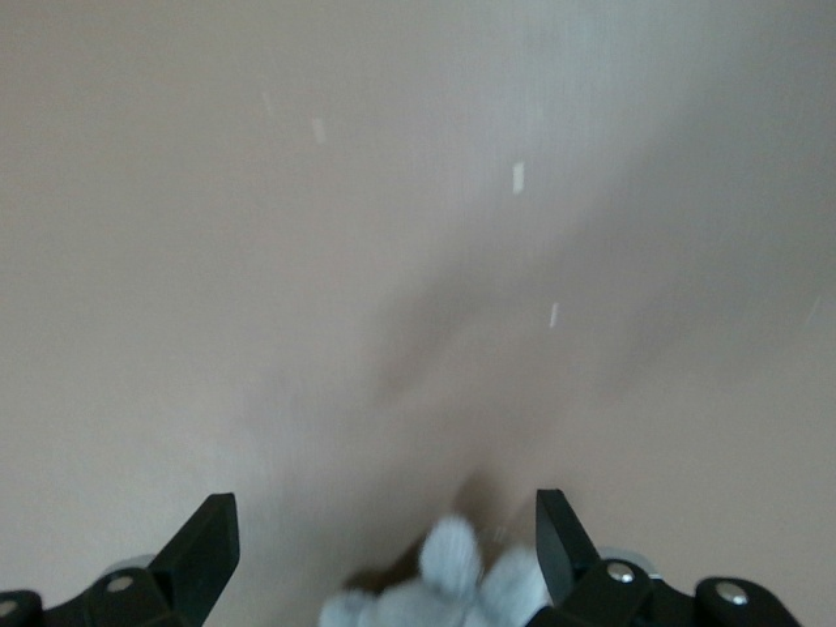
* **forward distance from the jaw tips along the tool axis to the plush toy @ (451,594):** 1.5 centimetres.
* **Up/down (gripper camera) from the tool axis to the plush toy @ (451,594):** Down.
* **fingertip-to-plush toy @ (451,594) lateral offset:** Right 2.2 centimetres.
